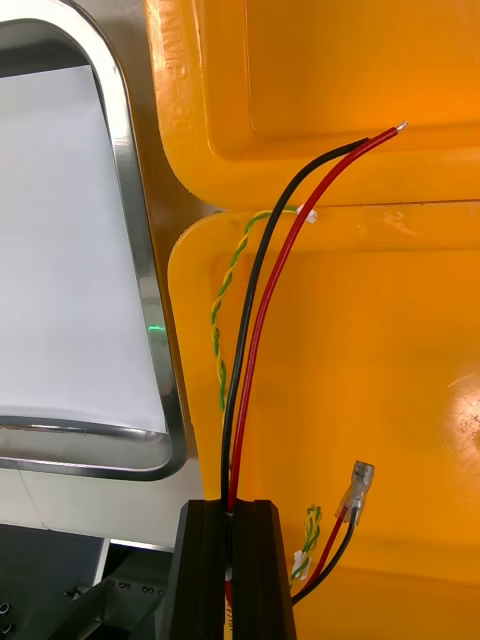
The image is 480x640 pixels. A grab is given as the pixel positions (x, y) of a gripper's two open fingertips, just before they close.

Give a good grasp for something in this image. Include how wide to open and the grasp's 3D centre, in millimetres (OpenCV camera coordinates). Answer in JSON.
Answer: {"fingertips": [[266, 170], [342, 218]], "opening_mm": 28, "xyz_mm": [23, -39, 123]}

